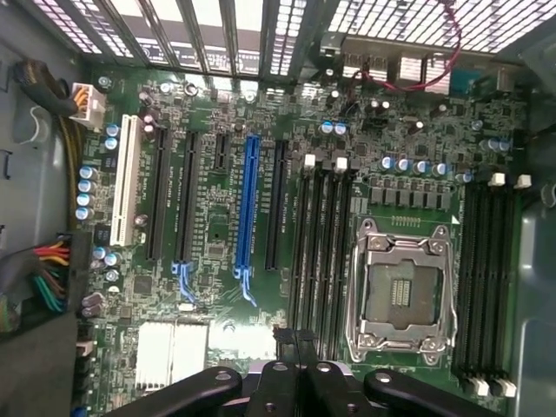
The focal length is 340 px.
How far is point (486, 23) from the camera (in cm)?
18.7
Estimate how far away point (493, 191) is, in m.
0.247
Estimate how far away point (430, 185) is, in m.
0.250
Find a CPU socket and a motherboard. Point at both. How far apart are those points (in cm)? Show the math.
CPU socket: pixel (400, 310), depth ≈ 24.5 cm
Motherboard: pixel (246, 208), depth ≈ 23.8 cm
Offset across the image ≈ 13.3 cm
Depth offset = 24.5 - 23.8 = 0.7 cm
Distance = √(offset across the image² + depth offset²) = √(13.3² + 0.7²) = 13.3 cm
